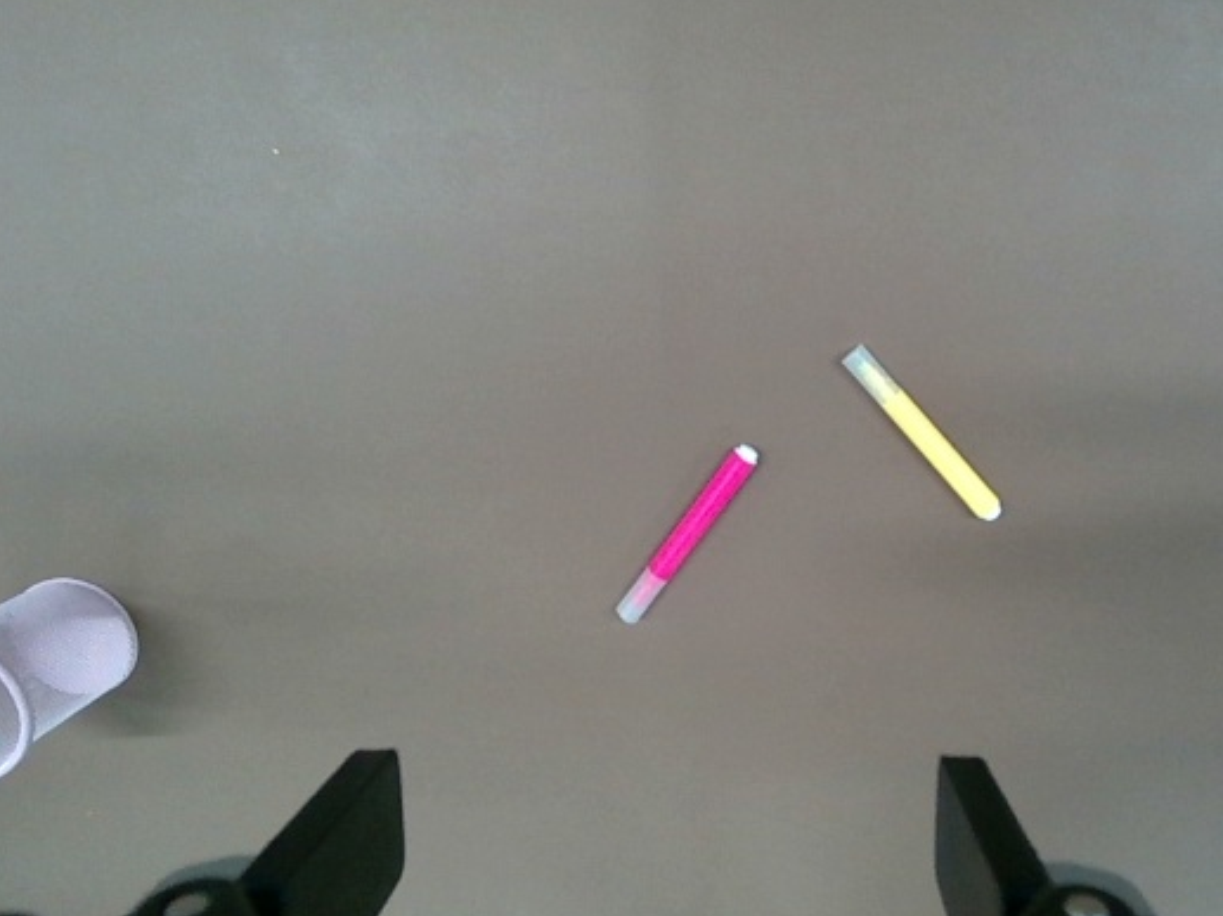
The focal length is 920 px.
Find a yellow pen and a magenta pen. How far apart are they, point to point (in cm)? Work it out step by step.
Yellow pen: pixel (935, 448), depth ≈ 54.1 cm
Magenta pen: pixel (725, 484), depth ≈ 54.9 cm
Difference across the image ≈ 12.6 cm
Depth difference = 54.9 - 54.1 = 0.8 cm
Straight-line distance = sqrt(difference across the image^2 + depth difference^2) = sqrt(12.6^2 + 0.8^2) = 12.6 cm
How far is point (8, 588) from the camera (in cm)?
58.5
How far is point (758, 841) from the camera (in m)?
0.614
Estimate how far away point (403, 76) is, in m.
0.508
